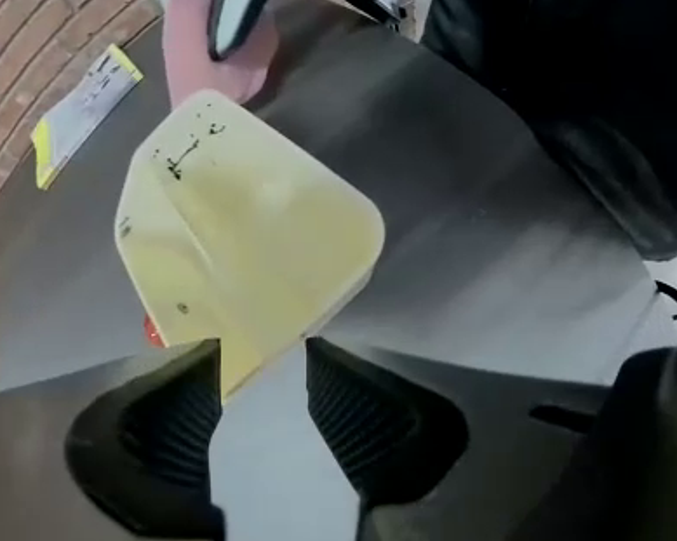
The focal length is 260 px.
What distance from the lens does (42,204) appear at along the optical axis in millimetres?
248

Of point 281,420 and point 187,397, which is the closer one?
point 187,397

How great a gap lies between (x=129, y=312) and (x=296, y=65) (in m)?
0.31

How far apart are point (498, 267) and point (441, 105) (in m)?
0.13

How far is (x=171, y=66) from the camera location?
107 mm

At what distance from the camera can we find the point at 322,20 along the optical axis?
219 millimetres

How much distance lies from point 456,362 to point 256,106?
0.27m

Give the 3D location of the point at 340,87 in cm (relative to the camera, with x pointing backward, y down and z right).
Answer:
(-20.6, -16.5, 0.9)

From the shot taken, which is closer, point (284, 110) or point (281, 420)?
point (281, 420)

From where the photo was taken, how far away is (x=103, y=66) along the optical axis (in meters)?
0.26

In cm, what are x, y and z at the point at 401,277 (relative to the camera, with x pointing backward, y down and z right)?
(-18.5, 0.5, 4.2)

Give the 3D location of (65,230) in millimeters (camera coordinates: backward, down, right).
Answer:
(-231, -35, -362)

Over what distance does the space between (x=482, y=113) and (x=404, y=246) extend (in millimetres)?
131

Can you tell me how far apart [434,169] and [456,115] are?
0.183 feet

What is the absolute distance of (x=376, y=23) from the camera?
211mm

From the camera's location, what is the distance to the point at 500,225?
181mm

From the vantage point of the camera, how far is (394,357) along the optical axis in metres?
0.09

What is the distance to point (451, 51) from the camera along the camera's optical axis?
0.19 m

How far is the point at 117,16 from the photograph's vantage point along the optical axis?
0.22 m

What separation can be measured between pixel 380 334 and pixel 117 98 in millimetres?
463

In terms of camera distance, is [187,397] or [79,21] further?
[79,21]
